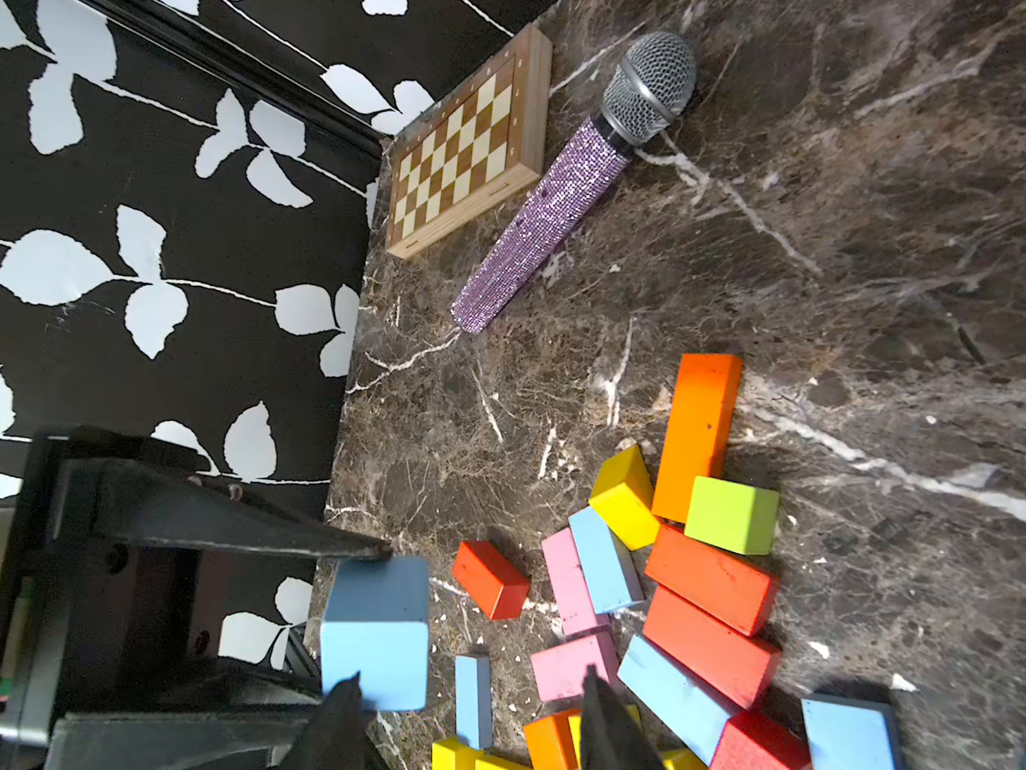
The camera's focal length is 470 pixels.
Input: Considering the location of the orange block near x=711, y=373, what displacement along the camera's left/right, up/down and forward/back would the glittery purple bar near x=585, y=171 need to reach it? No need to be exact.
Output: Right by 52 mm, down by 137 mm, back by 68 mm
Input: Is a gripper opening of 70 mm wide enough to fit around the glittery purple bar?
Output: Yes
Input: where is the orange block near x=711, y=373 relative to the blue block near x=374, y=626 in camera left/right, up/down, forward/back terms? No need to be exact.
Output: Right by 160 mm, up by 76 mm, forward by 135 mm
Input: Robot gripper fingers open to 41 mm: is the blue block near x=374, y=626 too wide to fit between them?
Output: No
